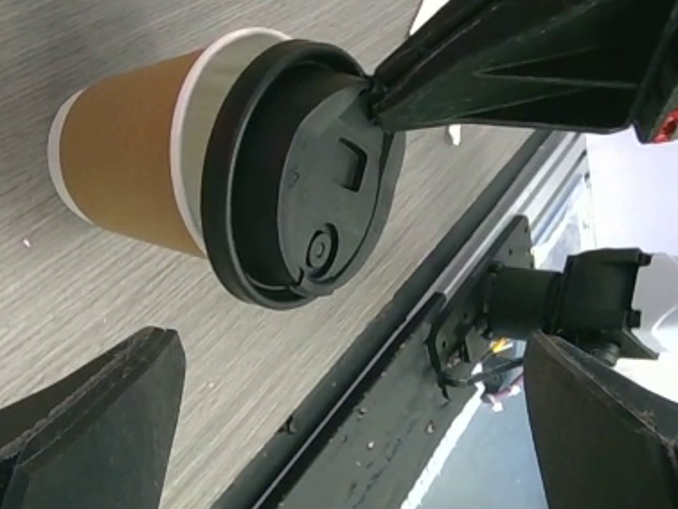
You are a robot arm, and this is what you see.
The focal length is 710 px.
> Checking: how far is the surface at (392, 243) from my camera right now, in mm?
497 mm
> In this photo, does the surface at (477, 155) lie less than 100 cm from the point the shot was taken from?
yes
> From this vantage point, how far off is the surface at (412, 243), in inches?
20.4 in
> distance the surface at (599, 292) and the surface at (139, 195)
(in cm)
39.2 cm
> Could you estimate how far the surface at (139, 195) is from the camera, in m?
0.240 m
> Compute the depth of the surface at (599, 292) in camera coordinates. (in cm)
52.6 cm
